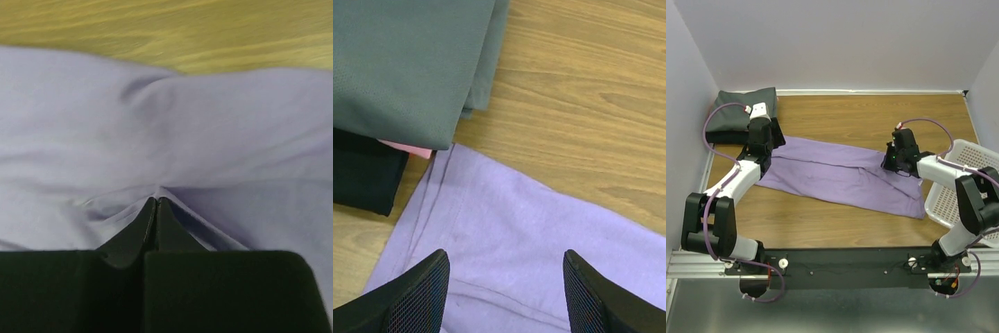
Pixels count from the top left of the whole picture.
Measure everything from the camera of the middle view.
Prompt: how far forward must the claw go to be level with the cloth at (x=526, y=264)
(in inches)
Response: approximately 3 in

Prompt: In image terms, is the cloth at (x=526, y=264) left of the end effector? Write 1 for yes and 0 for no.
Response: 0

